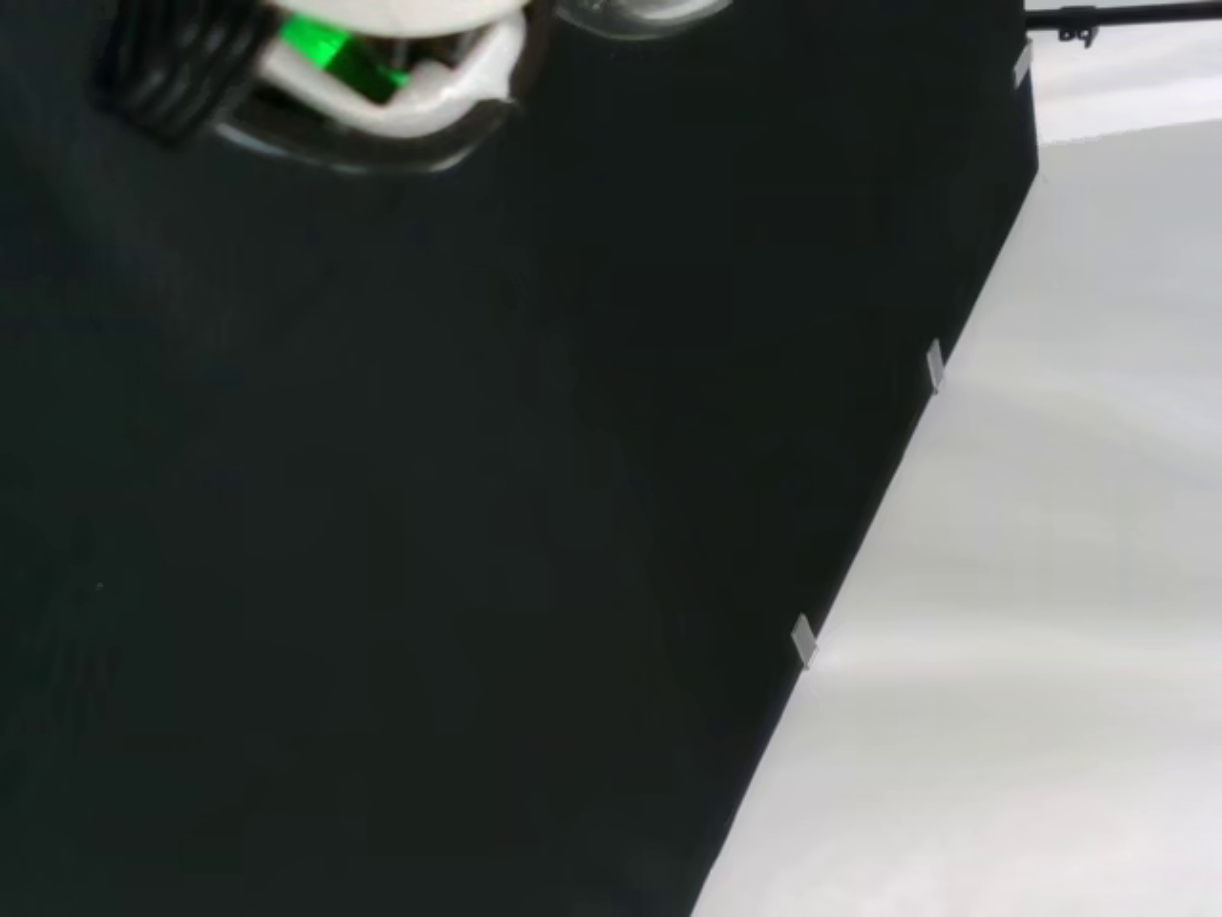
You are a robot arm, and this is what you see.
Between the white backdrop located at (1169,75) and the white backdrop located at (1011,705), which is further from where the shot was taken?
the white backdrop located at (1169,75)

